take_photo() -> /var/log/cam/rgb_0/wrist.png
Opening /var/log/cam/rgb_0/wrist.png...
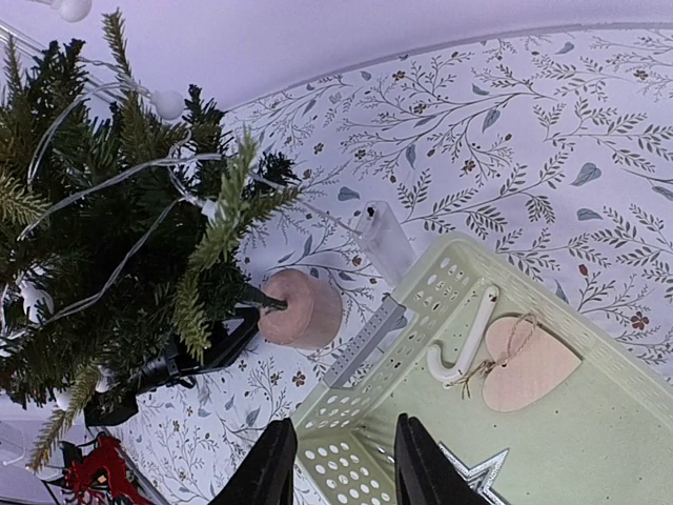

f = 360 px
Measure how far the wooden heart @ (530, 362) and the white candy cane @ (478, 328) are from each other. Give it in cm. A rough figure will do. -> 5
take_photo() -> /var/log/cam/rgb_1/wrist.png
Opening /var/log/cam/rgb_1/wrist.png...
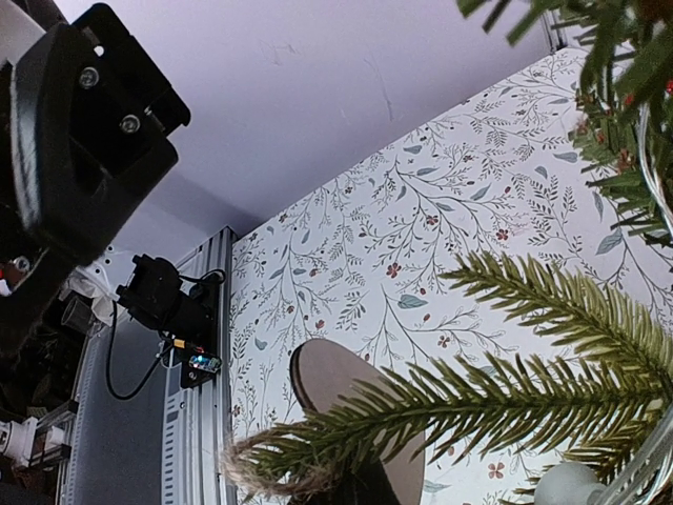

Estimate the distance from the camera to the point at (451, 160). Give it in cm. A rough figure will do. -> 45
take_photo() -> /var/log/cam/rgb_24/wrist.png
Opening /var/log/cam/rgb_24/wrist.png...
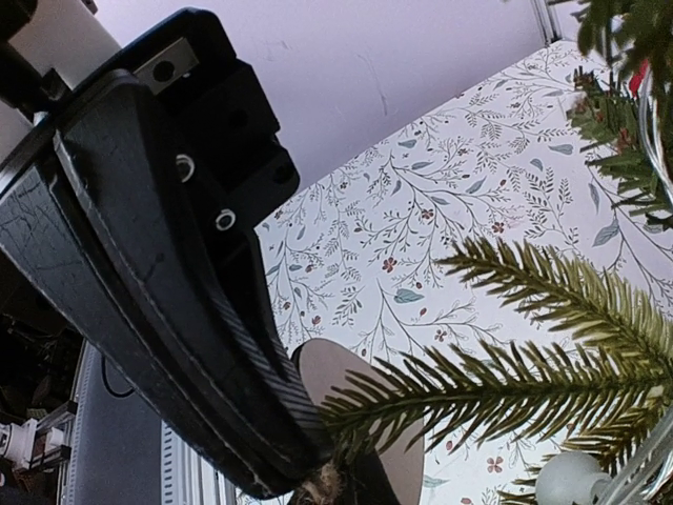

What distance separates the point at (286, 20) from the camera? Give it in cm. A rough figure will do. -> 45
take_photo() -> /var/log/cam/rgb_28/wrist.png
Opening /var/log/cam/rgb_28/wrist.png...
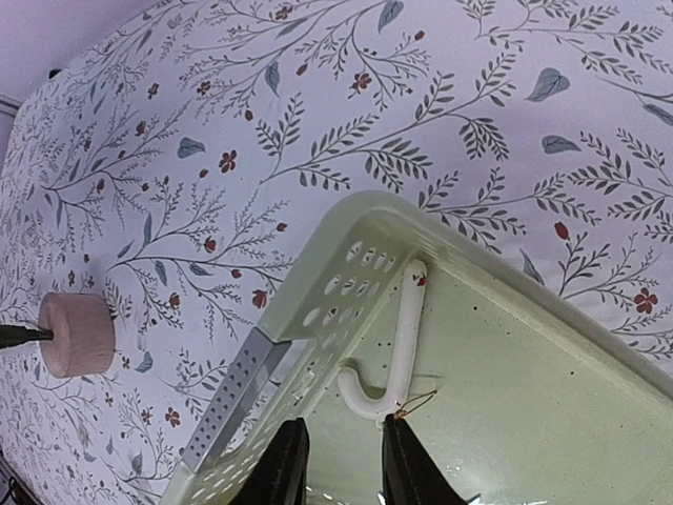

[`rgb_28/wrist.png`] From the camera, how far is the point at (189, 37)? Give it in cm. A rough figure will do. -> 28
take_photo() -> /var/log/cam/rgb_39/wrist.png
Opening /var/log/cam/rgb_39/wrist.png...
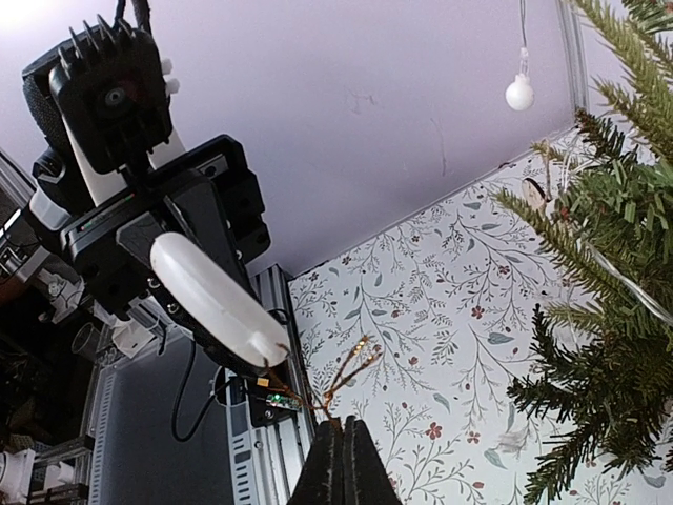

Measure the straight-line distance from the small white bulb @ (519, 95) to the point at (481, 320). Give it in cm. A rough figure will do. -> 34
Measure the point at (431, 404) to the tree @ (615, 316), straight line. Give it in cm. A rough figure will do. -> 30
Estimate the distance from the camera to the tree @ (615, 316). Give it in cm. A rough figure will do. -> 12
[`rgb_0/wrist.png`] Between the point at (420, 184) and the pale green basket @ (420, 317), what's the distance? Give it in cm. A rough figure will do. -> 15
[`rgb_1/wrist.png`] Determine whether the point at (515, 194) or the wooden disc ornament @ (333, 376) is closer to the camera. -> wooden disc ornament @ (333, 376)
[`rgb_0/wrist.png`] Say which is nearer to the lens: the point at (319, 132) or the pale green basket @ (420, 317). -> pale green basket @ (420, 317)
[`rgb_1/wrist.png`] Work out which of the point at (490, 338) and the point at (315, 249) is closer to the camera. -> point at (490, 338)
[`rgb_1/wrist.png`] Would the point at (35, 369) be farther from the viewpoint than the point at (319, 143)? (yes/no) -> yes
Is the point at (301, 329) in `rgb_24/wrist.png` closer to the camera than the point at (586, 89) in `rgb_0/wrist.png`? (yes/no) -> no
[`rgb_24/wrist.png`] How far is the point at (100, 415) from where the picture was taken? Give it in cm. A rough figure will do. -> 54
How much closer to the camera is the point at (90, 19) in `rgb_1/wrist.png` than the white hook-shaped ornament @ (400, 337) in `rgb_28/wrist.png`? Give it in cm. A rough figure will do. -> 9
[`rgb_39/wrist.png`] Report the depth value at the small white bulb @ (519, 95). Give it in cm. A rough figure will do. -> 15
